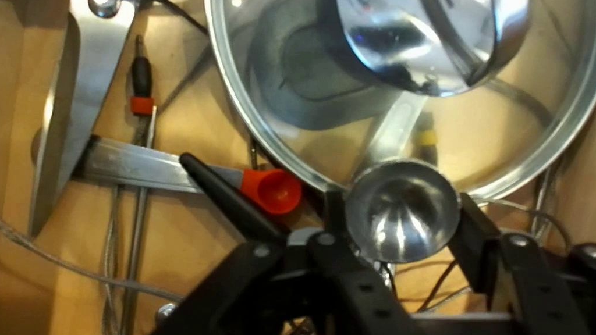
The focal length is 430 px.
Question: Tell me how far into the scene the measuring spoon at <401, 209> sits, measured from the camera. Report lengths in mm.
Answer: 151 mm

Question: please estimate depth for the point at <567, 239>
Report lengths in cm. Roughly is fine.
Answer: 19 cm

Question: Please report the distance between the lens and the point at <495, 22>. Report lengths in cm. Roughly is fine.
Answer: 13 cm

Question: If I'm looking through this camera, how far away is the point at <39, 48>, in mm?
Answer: 178 mm

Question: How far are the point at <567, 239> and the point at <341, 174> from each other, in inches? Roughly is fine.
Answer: 4 in

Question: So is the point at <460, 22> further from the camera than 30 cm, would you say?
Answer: no

